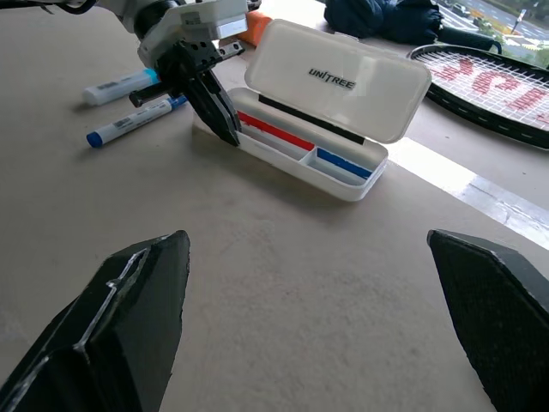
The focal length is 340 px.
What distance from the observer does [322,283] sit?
229 mm

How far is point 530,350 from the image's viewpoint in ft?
0.204

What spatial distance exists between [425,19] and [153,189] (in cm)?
61.2

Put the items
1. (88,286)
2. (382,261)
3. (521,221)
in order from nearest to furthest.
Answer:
(88,286)
(382,261)
(521,221)

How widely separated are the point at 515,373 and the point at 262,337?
0.148 m

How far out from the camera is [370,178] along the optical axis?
0.289 meters

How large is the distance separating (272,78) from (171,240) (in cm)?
27.2

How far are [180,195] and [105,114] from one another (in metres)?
0.148

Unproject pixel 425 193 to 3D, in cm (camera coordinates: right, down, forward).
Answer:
(15.1, -1.2, 32.4)

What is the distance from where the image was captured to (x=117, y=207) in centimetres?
25.5

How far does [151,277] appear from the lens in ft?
0.235

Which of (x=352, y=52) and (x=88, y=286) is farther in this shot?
(x=352, y=52)

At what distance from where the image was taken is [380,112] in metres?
0.284

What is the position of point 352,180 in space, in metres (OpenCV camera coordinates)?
(0.076, -0.023, 0.308)

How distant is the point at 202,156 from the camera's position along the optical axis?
313 millimetres

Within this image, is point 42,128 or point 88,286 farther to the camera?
point 42,128

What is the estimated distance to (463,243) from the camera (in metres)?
0.083

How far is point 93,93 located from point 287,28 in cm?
21.0

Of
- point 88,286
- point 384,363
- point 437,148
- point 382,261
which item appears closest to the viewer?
point 88,286

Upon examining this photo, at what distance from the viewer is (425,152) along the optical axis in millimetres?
381

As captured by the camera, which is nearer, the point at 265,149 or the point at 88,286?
the point at 88,286

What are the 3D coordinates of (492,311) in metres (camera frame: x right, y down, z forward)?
(0.048, 0.023, 0.072)

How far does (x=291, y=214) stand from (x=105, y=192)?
0.147m
